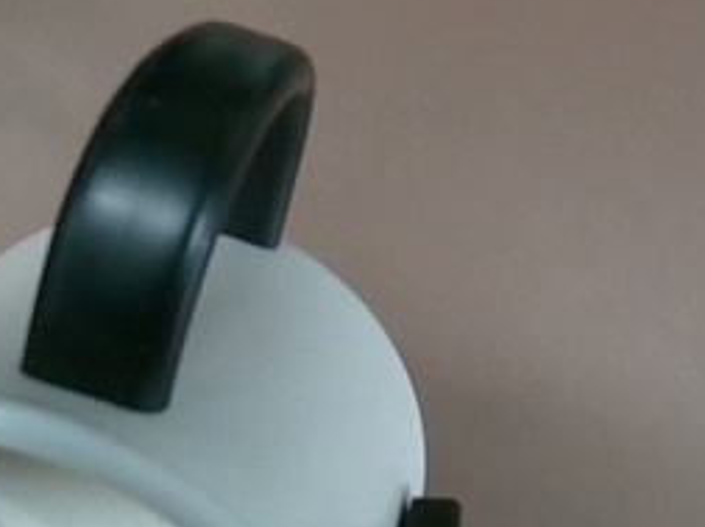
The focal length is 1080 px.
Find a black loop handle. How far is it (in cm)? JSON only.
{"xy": [171, 207], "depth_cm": 11.3}
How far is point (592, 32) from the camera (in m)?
0.533
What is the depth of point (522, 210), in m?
0.521
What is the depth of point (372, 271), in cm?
49.9
